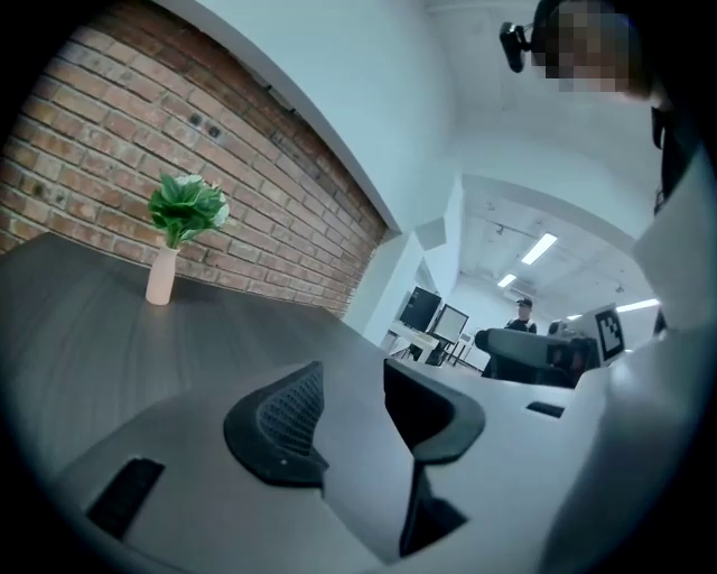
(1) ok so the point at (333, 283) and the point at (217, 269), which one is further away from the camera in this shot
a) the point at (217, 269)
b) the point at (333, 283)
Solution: b
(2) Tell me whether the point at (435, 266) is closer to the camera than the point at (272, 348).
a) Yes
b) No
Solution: b
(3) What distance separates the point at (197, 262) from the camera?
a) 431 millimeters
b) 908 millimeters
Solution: a
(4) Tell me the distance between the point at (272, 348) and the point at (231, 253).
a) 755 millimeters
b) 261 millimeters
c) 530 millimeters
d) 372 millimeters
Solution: d
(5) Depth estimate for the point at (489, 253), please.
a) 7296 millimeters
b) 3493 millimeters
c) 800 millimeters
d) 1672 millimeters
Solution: b
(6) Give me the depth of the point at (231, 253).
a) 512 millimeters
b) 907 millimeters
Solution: a
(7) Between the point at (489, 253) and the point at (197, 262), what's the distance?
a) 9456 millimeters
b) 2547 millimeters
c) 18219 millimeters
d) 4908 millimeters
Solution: d
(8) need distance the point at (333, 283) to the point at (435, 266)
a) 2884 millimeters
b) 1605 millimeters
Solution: b
